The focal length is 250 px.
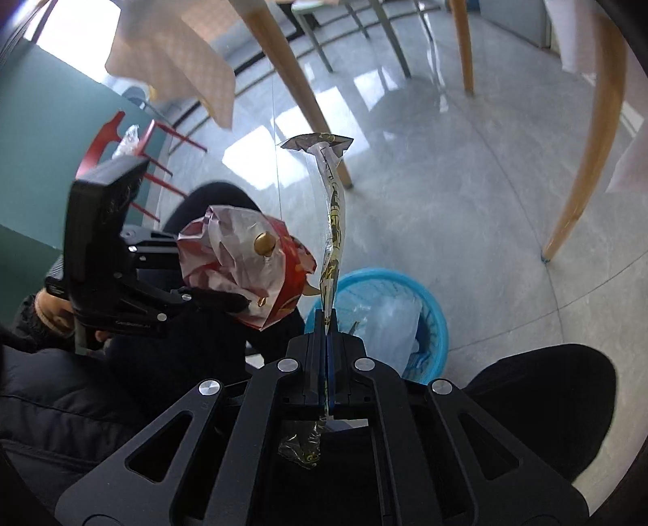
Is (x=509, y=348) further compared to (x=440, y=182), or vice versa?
(x=440, y=182)

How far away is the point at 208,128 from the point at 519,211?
1.96 m

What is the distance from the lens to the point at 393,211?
734 mm

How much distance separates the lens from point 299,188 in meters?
0.95

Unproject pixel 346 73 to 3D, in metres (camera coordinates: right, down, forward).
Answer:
(0.131, -0.985, 1.065)

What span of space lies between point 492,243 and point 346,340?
65.7 cm

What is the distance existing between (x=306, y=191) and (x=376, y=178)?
274 mm

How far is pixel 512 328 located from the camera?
484mm

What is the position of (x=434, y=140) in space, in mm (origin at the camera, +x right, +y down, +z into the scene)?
(387, -405, 732)

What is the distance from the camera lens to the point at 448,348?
0.55m

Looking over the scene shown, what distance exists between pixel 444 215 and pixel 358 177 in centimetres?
32.8

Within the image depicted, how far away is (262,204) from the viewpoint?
1.01m

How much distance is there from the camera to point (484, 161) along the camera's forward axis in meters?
0.63

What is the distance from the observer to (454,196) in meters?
0.65

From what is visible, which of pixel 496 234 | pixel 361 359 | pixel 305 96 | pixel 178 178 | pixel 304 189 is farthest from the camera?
pixel 178 178

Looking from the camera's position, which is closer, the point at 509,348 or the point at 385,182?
the point at 509,348

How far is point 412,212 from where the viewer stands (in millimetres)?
703
